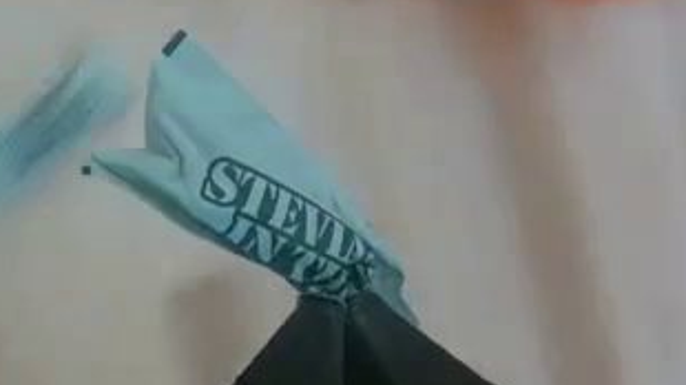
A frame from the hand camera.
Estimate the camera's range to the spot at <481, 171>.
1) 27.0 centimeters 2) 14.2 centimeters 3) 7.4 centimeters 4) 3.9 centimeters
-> 1) 27.0 centimeters
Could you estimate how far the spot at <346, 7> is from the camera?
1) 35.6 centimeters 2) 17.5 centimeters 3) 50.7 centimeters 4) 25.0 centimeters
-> 4) 25.0 centimeters
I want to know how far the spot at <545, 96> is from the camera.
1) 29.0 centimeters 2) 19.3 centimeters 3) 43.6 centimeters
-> 1) 29.0 centimeters
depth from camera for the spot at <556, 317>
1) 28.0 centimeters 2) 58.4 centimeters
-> 1) 28.0 centimeters
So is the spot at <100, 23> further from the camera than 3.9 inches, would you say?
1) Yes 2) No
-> 1) Yes
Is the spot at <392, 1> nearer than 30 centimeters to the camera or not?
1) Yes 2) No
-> 1) Yes
